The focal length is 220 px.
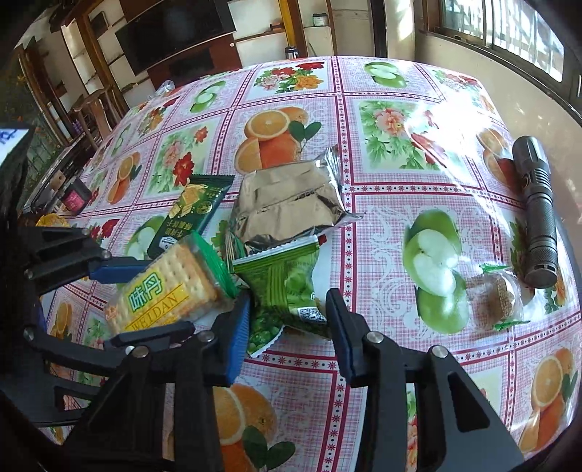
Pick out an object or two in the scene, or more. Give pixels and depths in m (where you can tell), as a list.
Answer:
- small dark jar (74, 198)
- small clear-wrapped cake (494, 294)
- green pea snack bag (287, 287): 0.111 m
- black flashlight (538, 214)

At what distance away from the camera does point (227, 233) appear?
0.526 feet

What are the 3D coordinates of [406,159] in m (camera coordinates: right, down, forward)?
(0.094, -0.064, 0.152)

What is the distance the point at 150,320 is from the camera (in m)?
0.113

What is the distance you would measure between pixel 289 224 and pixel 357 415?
0.389ft

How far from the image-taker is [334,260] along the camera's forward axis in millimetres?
141

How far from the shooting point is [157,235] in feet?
0.564

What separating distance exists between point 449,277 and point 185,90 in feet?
1.491

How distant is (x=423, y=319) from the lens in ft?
0.353

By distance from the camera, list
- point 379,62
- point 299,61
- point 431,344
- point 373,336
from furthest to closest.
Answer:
1. point 299,61
2. point 379,62
3. point 431,344
4. point 373,336

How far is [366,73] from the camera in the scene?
8.11 inches

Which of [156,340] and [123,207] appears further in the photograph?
[123,207]

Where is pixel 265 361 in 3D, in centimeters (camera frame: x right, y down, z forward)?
(-1.3, 6.9, 11.4)

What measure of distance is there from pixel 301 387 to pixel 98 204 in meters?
0.375

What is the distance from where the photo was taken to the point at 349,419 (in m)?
0.086

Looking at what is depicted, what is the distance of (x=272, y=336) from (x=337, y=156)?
0.135 m

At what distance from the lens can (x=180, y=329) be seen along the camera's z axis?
0.371 feet

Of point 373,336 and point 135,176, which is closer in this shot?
point 373,336
